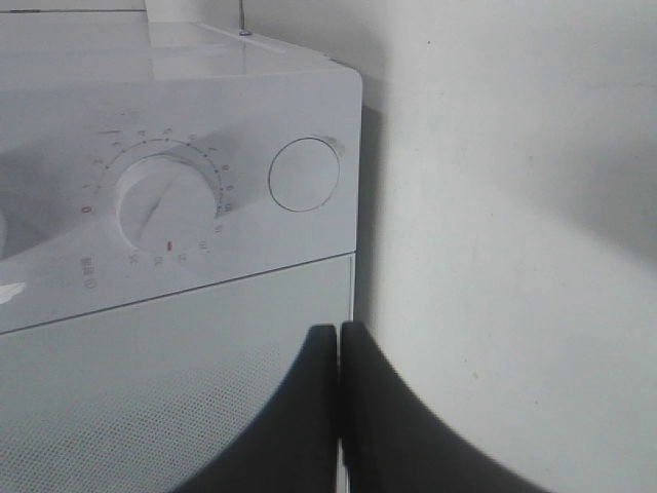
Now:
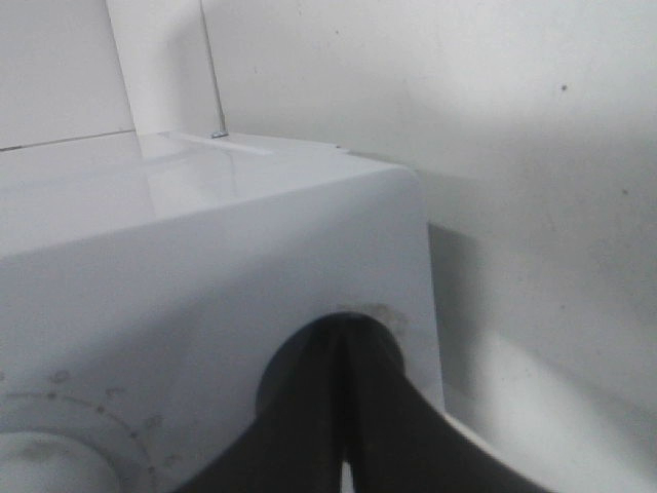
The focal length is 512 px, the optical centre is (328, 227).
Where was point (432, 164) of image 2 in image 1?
[374, 73]
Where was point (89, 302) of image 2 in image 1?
[208, 107]
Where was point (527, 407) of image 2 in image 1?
[397, 202]
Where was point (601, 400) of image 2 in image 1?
[423, 192]
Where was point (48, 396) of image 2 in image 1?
[187, 144]
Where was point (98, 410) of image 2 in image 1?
[204, 156]
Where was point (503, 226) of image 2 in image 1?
[399, 109]
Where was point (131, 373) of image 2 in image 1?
[220, 143]
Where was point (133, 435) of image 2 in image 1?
[217, 171]
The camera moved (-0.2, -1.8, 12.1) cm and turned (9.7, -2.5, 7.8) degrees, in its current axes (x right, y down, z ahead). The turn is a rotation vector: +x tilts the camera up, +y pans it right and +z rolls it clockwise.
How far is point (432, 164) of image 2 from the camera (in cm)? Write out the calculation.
In image 1: (374, 73)
Lens distortion: small
With the camera's turn undone = (374, 73) rotated by (-9.7, 2.5, -7.8) degrees = (380, 157)
Shift in x = 380 - 432 = -52 px
Pixels from centre = 380 - 328 = 52 px
Depth = (focal length * move right - pixels from centre * move ahead) / shift = (512 * (-0.2) - 52 * 12.1) / (-52) = (-102.4 - 629.2) / (-52) = -731.6 / (-52) = 14.1 cm
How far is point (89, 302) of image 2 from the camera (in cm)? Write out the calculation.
In image 1: (208, 107)
Lens distortion: small
With the camera's turn undone = (208, 107) rotated by (-9.7, 2.5, -7.8) degrees = (225, 211)
Shift in x = 225 - 89 = 136 px
Pixels from centre = 225 - 328 = -103 px
Depth = (focal length * move right - pixels from centre * move ahead) / shift = (512 * (-0.2) - (-103) * 12.1) / 136 = (-102.4 - (-1246.3)) / 136 = 1143.9 / 136 = 8.4 cm
